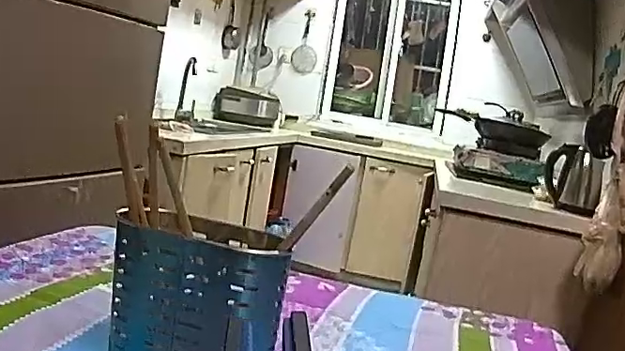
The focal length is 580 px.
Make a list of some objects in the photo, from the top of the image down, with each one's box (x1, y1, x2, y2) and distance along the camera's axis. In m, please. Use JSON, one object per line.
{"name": "black frying pan", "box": [436, 102, 550, 157], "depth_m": 2.098}
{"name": "electric kettle", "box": [544, 144, 603, 215], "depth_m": 1.603}
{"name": "wooden cabinet", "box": [244, 145, 279, 230], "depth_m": 2.683}
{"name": "wooden cabinet", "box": [345, 158, 431, 287], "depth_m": 3.063}

